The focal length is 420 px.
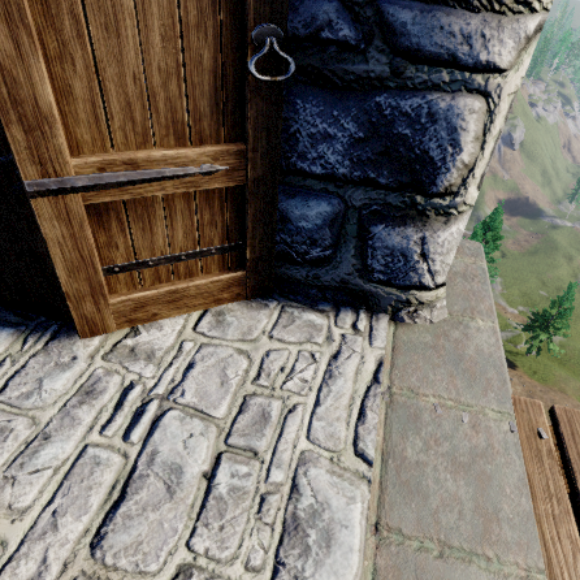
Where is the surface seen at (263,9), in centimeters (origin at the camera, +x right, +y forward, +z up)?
(-8, 124, 82)

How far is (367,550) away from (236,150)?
1337 mm

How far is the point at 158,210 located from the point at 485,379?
4.78 feet

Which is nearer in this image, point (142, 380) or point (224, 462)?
point (224, 462)

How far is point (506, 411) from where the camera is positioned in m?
1.58

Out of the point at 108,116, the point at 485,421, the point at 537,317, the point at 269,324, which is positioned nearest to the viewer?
the point at 108,116

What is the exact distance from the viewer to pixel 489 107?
132 centimetres

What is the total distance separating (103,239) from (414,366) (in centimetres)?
130

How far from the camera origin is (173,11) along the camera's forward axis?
118 cm

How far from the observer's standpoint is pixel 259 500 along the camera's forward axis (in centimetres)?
125

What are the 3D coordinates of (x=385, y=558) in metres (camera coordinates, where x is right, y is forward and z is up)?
(0.27, 1.16, -0.76)

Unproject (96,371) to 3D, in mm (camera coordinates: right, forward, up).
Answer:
(-723, 1591, -307)

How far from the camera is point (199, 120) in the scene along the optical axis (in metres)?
1.39

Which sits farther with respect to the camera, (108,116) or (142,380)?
(142,380)

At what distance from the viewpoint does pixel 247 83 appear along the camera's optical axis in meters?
1.35

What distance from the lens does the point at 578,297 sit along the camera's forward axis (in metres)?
63.7

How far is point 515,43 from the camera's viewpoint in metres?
1.20

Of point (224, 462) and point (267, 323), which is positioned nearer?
point (224, 462)

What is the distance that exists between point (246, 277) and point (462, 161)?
3.20ft

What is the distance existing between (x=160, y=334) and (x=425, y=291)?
1149 mm

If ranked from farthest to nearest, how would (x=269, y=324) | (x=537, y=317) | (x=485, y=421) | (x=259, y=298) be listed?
(x=537, y=317), (x=259, y=298), (x=269, y=324), (x=485, y=421)

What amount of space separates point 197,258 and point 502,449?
1.36 metres

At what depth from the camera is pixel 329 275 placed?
72.9 inches
